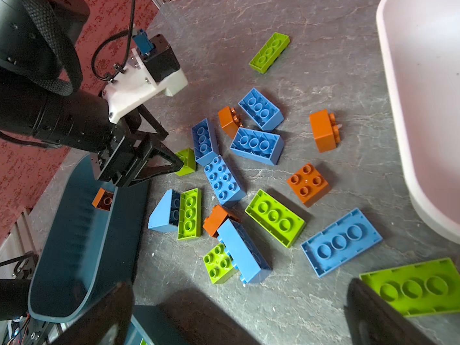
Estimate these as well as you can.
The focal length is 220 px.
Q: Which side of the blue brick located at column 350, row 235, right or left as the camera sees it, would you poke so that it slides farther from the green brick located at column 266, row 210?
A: Left.
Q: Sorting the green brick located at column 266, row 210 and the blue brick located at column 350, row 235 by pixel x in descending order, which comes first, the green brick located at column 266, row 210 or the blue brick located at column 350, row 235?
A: The blue brick.
